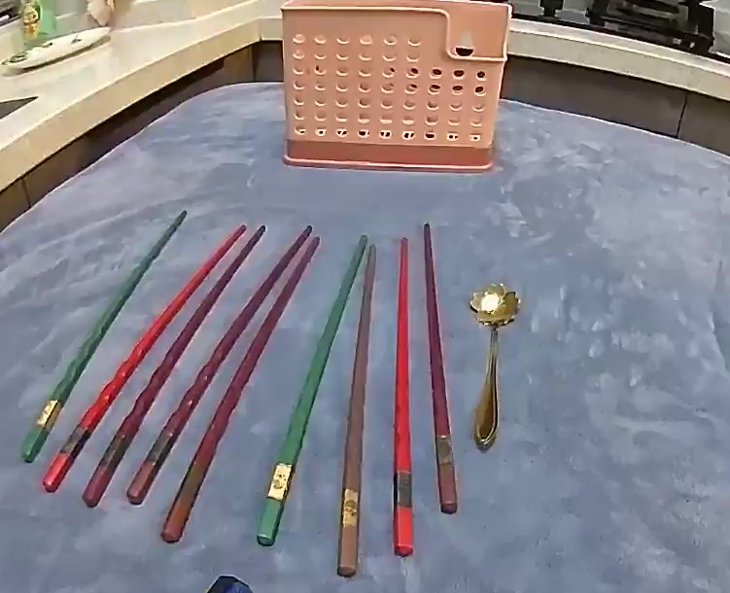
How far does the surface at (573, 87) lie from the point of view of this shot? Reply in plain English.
In this image, the depth of the surface at (573, 87) is roughly 836 mm.

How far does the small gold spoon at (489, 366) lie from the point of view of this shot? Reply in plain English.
In this image, the depth of the small gold spoon at (489, 366) is roughly 324 mm.

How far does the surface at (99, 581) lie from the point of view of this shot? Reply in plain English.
In this image, the depth of the surface at (99, 581) is roughly 227 mm.

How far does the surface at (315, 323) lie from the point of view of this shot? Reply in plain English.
In this image, the depth of the surface at (315, 323) is roughly 358 mm.

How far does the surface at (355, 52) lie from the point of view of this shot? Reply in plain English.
In this image, the depth of the surface at (355, 52) is roughly 471 mm.

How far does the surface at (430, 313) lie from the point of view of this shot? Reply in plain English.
In this image, the depth of the surface at (430, 313) is roughly 362 mm.

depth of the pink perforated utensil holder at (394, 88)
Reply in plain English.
The z-distance from the camera to the pink perforated utensil holder at (394, 88) is 486 mm.

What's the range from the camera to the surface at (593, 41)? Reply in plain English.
The camera is separated from the surface at (593, 41) by 787 mm.

